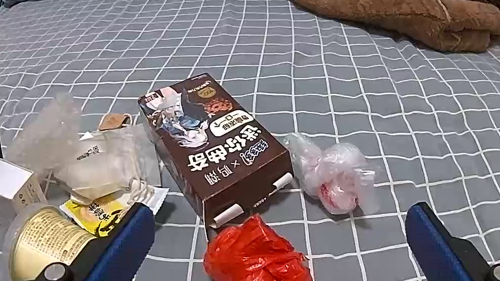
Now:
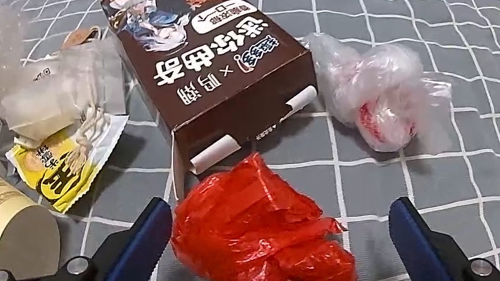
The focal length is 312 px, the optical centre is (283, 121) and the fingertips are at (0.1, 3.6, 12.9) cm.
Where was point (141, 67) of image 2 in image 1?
[176, 156]
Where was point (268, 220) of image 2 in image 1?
[263, 247]
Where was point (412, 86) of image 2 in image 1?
[352, 173]
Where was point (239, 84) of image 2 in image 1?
[244, 172]
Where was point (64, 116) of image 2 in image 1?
[115, 184]
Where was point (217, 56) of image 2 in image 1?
[229, 153]
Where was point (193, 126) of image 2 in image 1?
[216, 198]
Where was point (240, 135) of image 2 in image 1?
[244, 204]
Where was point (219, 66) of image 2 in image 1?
[230, 160]
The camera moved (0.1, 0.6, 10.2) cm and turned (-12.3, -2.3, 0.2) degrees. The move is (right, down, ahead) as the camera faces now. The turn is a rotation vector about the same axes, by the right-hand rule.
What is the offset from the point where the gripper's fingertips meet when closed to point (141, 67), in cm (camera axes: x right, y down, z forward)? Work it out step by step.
Same point in image 1: (176, 156)
Lens distortion: too large to triangulate
Depth ≈ 16.6 cm
Right of the camera ≈ -8.3 cm
Down from the camera ≈ -3.2 cm
From the fingertips = (right, down, depth) − fingertips = (-8.3, -3.2, 16.6) − (0.1, 3.6, 12.9) = (-8.4, -6.8, 3.7) cm
Is that point where the fingertips would close? no
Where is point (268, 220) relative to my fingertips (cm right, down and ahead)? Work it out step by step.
Same point in image 1: (263, 247)
Lens distortion: too large to triangulate
Depth ≈ 9.9 cm
Right of the camera ≈ -0.5 cm
Down from the camera ≈ 3.3 cm
From the fingertips = (right, down, depth) − fingertips = (-0.5, 3.3, 9.9) − (0.1, 3.6, 12.9) = (-0.6, -0.3, -3.0) cm
Is that point where the fingertips would close? maybe
